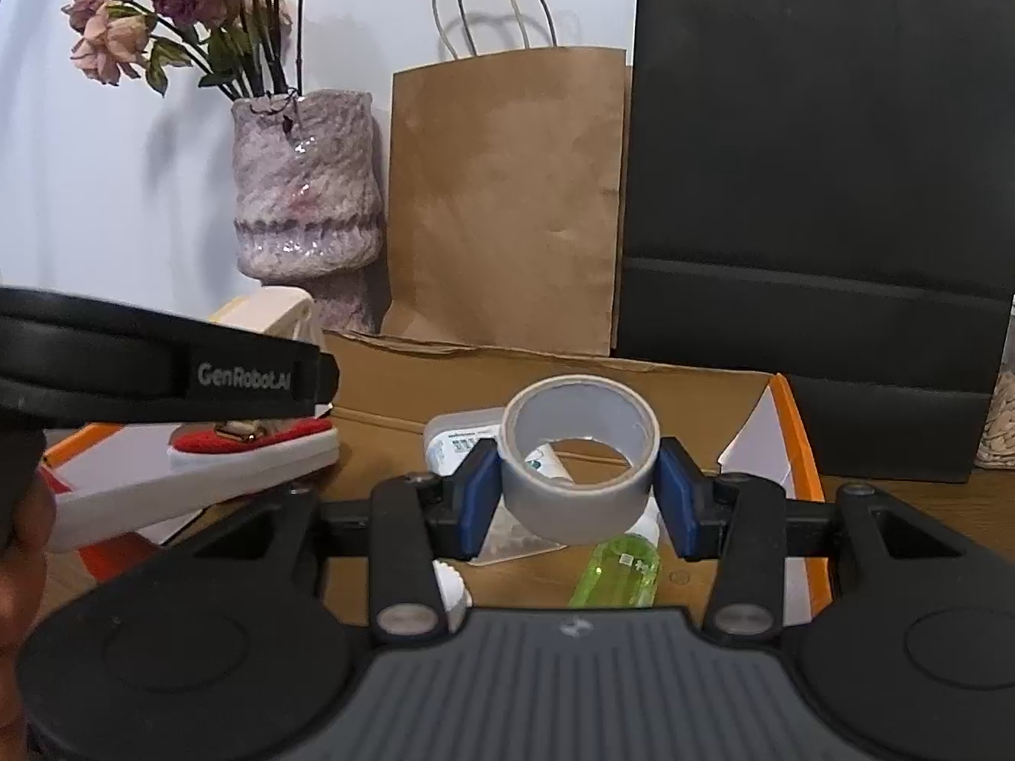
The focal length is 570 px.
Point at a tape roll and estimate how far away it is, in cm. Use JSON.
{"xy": [596, 408], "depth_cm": 15.3}
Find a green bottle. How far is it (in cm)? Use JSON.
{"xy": [621, 571], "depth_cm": 21.7}
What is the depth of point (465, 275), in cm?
41.3
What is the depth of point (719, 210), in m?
0.319
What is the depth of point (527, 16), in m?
0.418
